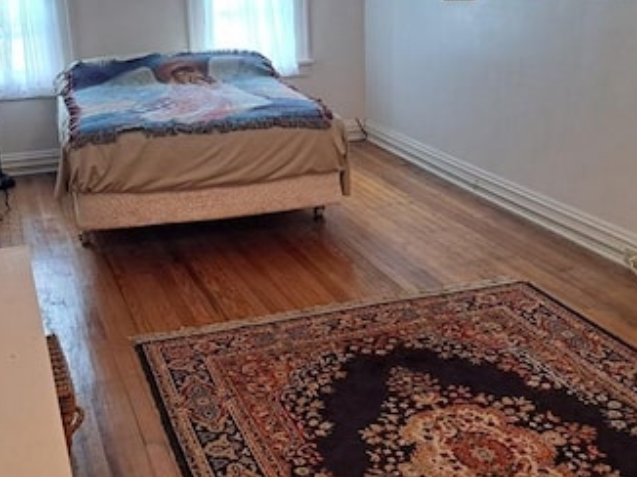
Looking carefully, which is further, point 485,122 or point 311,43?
point 311,43

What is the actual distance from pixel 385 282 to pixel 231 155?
1061 mm

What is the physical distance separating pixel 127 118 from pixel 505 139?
7.09ft

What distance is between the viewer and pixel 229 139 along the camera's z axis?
14.1 feet

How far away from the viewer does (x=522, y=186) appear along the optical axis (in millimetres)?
4841

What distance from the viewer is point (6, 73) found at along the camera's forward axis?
5.72 metres

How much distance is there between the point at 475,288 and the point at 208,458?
5.52 ft

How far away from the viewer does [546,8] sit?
14.6 feet

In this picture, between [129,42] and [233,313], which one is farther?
[129,42]

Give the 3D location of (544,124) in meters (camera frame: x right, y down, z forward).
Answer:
(1.19, -0.61, 4.59)

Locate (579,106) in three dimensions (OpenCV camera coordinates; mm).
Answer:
(1287, -656, 4295)

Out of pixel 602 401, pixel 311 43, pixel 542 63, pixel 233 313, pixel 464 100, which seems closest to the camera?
pixel 602 401

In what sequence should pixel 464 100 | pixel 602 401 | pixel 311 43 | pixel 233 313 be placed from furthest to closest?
pixel 311 43 > pixel 464 100 > pixel 233 313 > pixel 602 401

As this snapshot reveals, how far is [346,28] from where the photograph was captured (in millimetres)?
6580

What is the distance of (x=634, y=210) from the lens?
401 cm

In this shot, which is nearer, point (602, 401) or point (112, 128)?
point (602, 401)

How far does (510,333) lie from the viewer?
11.1ft

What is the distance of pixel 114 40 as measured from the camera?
19.6 ft

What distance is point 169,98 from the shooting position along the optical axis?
495 cm

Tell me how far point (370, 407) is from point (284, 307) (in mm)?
911

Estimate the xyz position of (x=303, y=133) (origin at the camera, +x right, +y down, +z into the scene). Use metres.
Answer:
(-0.08, -0.55, 4.43)

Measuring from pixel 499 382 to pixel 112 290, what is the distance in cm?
183

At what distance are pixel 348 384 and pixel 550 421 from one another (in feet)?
2.22
